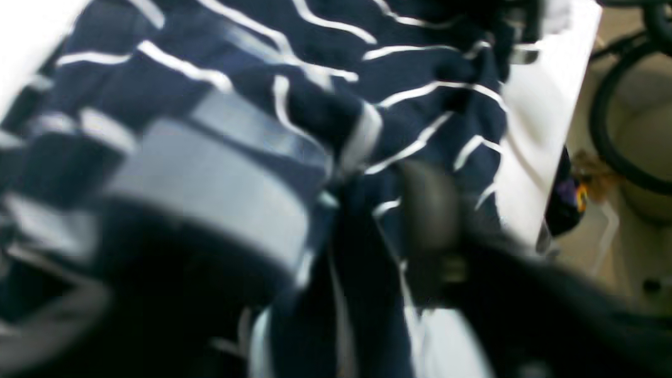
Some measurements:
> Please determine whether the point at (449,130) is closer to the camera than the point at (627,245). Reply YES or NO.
YES.
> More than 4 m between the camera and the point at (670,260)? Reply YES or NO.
NO.
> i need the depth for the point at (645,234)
~1.61 m.
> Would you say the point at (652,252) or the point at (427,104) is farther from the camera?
The point at (652,252).
